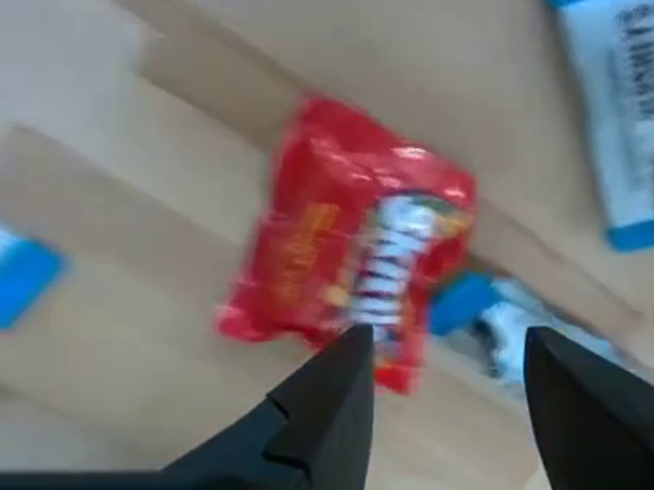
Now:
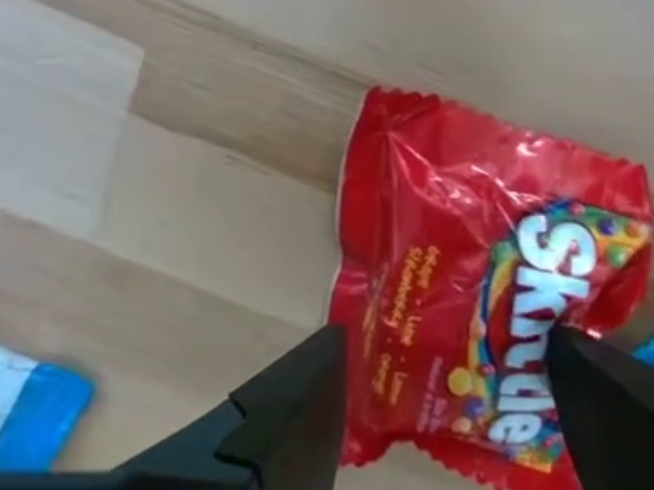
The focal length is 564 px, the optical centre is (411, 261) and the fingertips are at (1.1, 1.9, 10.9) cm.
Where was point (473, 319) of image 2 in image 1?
[350, 256]
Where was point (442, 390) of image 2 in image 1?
[324, 300]
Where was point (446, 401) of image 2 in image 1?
[324, 307]
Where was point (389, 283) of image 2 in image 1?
[298, 224]
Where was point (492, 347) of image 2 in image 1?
[362, 277]
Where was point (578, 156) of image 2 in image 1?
[437, 164]
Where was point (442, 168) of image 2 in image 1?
[346, 155]
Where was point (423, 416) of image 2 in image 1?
[308, 316]
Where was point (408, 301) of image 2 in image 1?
[311, 238]
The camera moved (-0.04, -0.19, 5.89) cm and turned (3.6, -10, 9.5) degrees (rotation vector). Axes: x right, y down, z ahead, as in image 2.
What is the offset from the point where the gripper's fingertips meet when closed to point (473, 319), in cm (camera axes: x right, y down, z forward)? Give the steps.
Same point in image 1: (350, 256)
Lens distortion: small
Without the rotation = (350, 256) rotated by (-3.6, 10, -9.5) degrees = (451, 293)
Shift in y = 293 − 319 = -26 px
Pixels from centre = 293 − 261 = 32 px
Depth = (focal length × move down − pixels from centre × move ahead) ÷ shift = (564 × (-0.19) − 32 × 5.89) ÷ (-26) = (-107.16 − 188.48) ÷ (-26) = -295.64 ÷ (-26) = 11.4 cm
Right of the camera = (x − centre x) × depth ÷ focal length = (473 − 411) × 11.4 ÷ 564 = 1.3 cm
Down from the camera = (y − centre y) × depth ÷ focal length = (319 − 261) × 11.4 ÷ 564 = 1.2 cm
Offset = (right, down, depth) − fingertips = (1.3, 1.2, 11.4) − (1.1, 1.9, 10.9) = (0.2, -0.7, 0.5) cm
Is that point where the fingertips would close? maybe
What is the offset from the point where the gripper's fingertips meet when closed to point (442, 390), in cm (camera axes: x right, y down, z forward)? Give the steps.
Same point in image 1: (324, 300)
Lens distortion: small
Without the rotation = (324, 300) rotated by (-3.6, 10, -9.5) degrees = (433, 341)
Shift in y = 341 − 390 = -49 px
Pixels from centre = 341 − 261 = 80 px
Depth = (focal length × move down − pixels from centre × move ahead) ÷ shift = (564 × (-0.19) − 80 × 5.89) ÷ (-49) = (-107.16 − 471.2) ÷ (-49) = -578.36 ÷ (-49) = 11.8 cm
Right of the camera = (x − centre x) × depth ÷ focal length = (442 − 411) × 11.8 ÷ 564 = 0.6 cm
Down from the camera = (y − centre y) × depth ÷ focal length = (390 − 261) × 11.8 ÷ 564 = 2.7 cm
Offset = (right, down, depth) − fingertips = (0.6, 2.7, 11.8) − (1.1, 1.9, 10.9) = (-0.5, 0.8, 0.9) cm
Is that point where the fingertips would close? maybe
